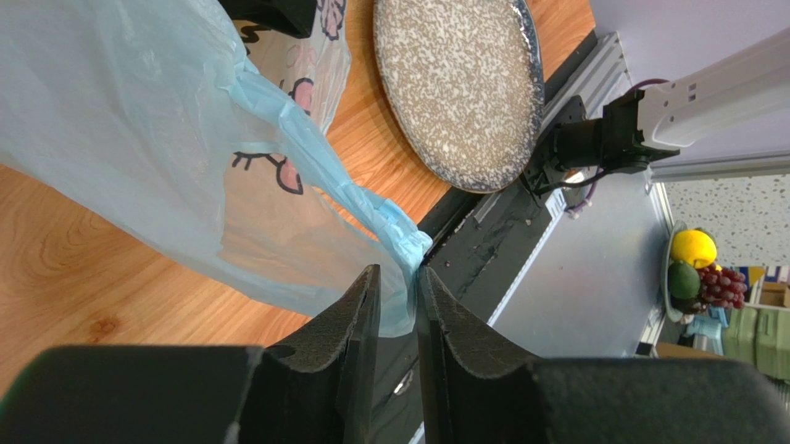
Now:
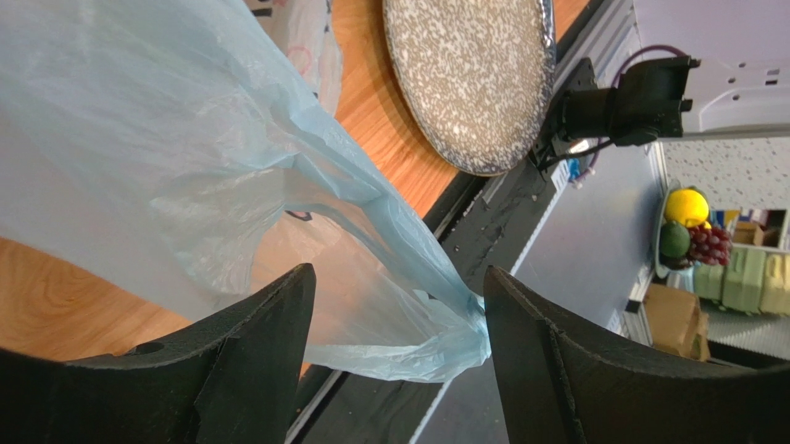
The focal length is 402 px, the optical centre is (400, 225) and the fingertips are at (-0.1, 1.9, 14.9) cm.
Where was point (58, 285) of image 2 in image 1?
[53, 248]
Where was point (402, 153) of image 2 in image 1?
[392, 165]
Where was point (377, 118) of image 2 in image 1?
[368, 130]
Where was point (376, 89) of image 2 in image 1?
[367, 104]
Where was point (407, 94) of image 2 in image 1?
[396, 109]
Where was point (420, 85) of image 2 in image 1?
[410, 103]
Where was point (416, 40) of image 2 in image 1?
[406, 64]
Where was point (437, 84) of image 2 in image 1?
[426, 105]
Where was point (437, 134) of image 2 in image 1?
[426, 149]
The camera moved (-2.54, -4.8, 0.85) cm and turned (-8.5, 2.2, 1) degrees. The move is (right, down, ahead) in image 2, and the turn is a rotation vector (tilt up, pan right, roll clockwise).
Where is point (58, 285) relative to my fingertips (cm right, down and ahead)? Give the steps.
Match in image 1: (53, 248)
Lens distortion: small
Without the rotation = (53, 248) rotated by (8.5, -2.2, -1) degrees = (25, 194)
Parallax in y = 194 - 285 = -91 px
Pixels from centre = 194 - 225 = -31 px
Depth = (focal length · move down - pixels from centre · move ahead) / parallax = (402 · (-4.8) - (-31) · 0.85) / (-91) = (-1929.6 - (-26.35)) / (-91) = -1903.25 / (-91) = 20.9 cm
Right of the camera ≈ -18.1 cm
Down from the camera ≈ 3.2 cm
From the fingertips = (right, down, depth) - fingertips = (-18.1, 3.2, 20.9) - (-0.1, 1.9, 14.9) = (-18.0, 1.3, 6.0) cm
Between the fingers? no
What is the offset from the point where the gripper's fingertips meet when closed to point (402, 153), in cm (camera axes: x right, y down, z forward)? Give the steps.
Match in image 1: (392, 165)
Lens distortion: small
Without the rotation = (392, 165) rotated by (8.5, -2.2, -1) degrees = (374, 102)
Parallax in y = 102 - 153 = -51 px
Pixels from centre = 102 - 225 = -123 px
Depth = (focal length · move down - pixels from centre · move ahead) / parallax = (402 · (-4.8) - (-123) · 0.85) / (-51) = (-1929.6 - (-104.55)) / (-51) = -1825.05 / (-51) = 35.8 cm
Right of the camera = (x - centre x) · depth / focal length = (402 - 400) · 35.8 / 402 = 0.2 cm
Down from the camera = (y - centre y) · depth / focal length = (153 - 225) · 35.8 / 402 = -6.4 cm
From the fingertips = (right, down, depth) - fingertips = (0.2, -6.4, 35.8) - (-0.1, 1.9, 14.9) = (0.3, -8.3, 20.9) cm
Between the fingers? no
